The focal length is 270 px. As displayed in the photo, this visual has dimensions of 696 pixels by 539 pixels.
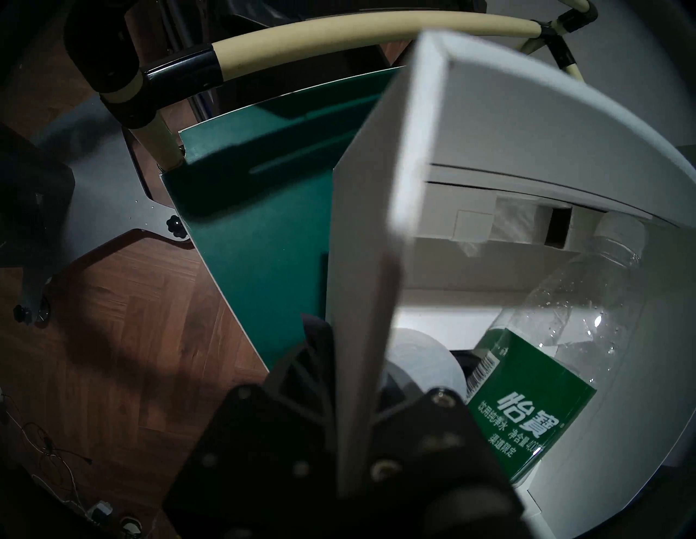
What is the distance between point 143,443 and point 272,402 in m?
1.299

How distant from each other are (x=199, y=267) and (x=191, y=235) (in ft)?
2.595

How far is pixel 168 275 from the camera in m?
0.907

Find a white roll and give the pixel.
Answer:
[423, 359]

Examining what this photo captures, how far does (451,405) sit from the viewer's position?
5.9cm

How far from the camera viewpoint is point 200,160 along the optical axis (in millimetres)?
253

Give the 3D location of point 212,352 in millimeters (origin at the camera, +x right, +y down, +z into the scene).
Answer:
(-499, 319, 960)

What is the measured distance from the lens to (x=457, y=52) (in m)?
0.049

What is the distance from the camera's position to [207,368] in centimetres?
95.4

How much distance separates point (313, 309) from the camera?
0.292 meters

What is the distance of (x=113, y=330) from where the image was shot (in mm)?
840

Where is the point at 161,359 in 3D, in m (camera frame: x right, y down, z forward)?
(-0.675, 0.337, 0.899)

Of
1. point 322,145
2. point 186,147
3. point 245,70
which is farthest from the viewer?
point 322,145

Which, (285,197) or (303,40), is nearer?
(303,40)

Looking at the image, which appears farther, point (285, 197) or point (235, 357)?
point (235, 357)

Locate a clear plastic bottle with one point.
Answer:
[587,308]

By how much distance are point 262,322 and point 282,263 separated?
0.218ft

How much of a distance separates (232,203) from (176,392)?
3.256 ft

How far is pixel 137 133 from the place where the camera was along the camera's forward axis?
0.169m
